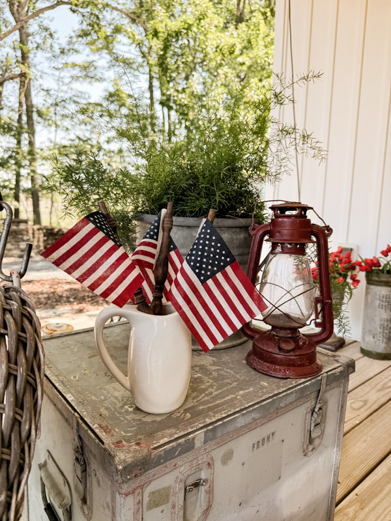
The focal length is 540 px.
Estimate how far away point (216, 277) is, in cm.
82.8
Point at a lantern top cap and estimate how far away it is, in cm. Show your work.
Pixel: (290, 209)
Edge pixels: (270, 209), (312, 209)
Apparent size = 312 - 270 = 42 px
Real size ≈ 7.1 cm
Distance = focal length × real size / apparent size = 540 × 7.1 / 42 = 91.3 cm
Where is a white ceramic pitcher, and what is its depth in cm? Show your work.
Pixel: (152, 357)
Edge pixels: (127, 305), (175, 408)
Apparent size = √((175 - 127)² + (408 - 305)²) = 114 px
Real size ≈ 16.5 cm
Distance = focal length × real size / apparent size = 540 × 16.5 / 114 = 78.2 cm
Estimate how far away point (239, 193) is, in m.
1.070
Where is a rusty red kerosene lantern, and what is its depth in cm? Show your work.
Pixel: (290, 294)
Edge pixels: (287, 377), (292, 202)
Apparent size = √((292 - 287)² + (377 - 202)²) = 175 px
Real size ≈ 30.5 cm
Distance = focal length × real size / apparent size = 540 × 30.5 / 175 = 94.1 cm
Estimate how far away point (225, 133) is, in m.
1.071
